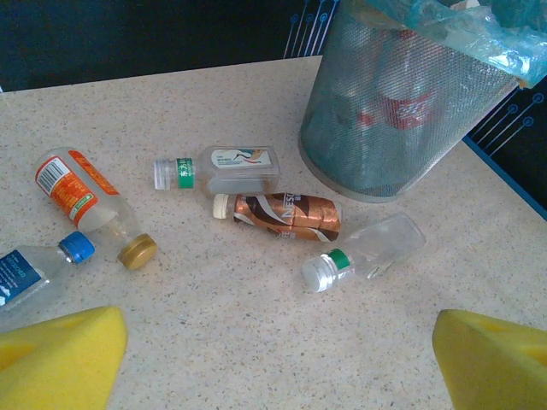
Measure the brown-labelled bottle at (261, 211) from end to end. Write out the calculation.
True size: about 16.0 cm
Endpoints: (214, 206), (340, 221)
Apparent size = sqrt((340 - 214)^2 + (221 - 206)^2) = 127 px
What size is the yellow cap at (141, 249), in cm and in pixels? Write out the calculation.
True size: about 3.8 cm
Endpoints: (125, 265), (152, 239)
Apparent size = sqrt((152 - 125)^2 + (265 - 239)^2) = 37 px
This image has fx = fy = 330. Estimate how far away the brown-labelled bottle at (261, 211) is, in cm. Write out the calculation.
Depth = focal length * true size / apparent size = 330 * 16.0 / 127 = 41.6 cm
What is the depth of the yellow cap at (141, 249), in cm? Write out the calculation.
Depth = focal length * true size / apparent size = 330 * 3.8 / 37 = 33.9 cm
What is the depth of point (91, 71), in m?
0.524
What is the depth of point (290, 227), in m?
0.416
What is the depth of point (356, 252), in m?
0.402
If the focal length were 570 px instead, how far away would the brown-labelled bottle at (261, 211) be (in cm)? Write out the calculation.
Depth = focal length * true size / apparent size = 570 * 16.0 / 127 = 71.8 cm
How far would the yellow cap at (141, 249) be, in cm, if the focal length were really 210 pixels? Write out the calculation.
Depth = focal length * true size / apparent size = 210 * 3.8 / 37 = 21.6 cm
